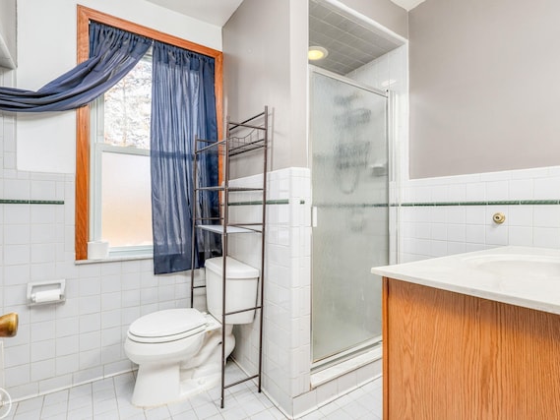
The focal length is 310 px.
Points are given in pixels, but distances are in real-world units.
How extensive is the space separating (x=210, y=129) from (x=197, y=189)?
0.48m

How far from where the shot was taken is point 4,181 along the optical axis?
1.68 m

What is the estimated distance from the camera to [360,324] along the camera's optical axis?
6.50ft

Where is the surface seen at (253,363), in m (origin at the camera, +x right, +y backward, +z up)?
(-0.16, -1.86, -0.92)

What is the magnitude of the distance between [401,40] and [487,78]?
681 millimetres

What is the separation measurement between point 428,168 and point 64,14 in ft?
7.78

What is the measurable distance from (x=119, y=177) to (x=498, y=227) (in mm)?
2271

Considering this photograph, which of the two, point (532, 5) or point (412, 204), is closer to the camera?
point (532, 5)

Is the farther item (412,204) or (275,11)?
(412,204)

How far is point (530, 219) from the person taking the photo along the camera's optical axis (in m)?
1.51

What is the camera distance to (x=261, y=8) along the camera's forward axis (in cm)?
183

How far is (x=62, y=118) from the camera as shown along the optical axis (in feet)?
5.97

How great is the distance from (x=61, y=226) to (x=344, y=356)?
1.81 meters

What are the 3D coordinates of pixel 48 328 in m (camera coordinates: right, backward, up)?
(-1.28, -1.77, -0.65)

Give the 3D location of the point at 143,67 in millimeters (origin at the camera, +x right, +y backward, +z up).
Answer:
(-915, -2121, 958)

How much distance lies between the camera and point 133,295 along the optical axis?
1989 mm

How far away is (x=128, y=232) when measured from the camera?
207 centimetres

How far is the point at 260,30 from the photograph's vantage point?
184cm

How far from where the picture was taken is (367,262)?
2.03 m

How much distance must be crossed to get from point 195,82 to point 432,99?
5.28ft

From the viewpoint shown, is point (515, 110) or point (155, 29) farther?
point (155, 29)
